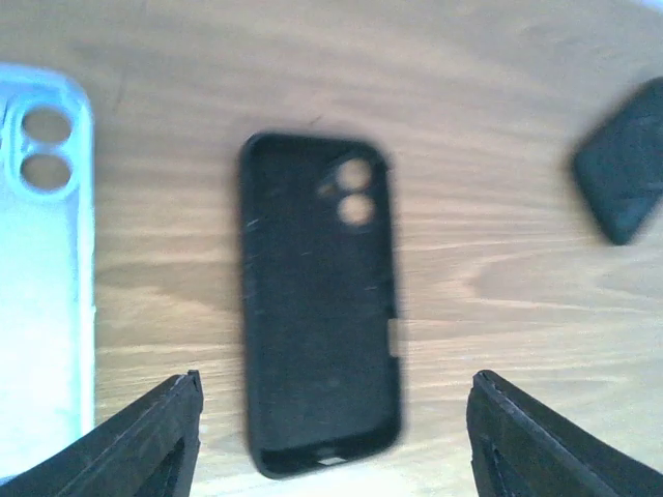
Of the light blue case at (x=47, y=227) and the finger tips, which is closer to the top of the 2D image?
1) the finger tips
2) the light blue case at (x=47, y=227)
2
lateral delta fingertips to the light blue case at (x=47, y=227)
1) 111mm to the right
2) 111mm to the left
2
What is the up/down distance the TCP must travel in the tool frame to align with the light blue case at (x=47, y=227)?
14mm up
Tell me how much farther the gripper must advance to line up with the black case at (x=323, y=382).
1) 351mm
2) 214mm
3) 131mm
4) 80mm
4
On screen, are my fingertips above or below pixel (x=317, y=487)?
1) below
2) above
2
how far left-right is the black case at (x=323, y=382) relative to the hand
4mm to the left
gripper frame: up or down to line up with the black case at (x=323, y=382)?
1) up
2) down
2
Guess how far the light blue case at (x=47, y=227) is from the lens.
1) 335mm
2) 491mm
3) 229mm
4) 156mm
4
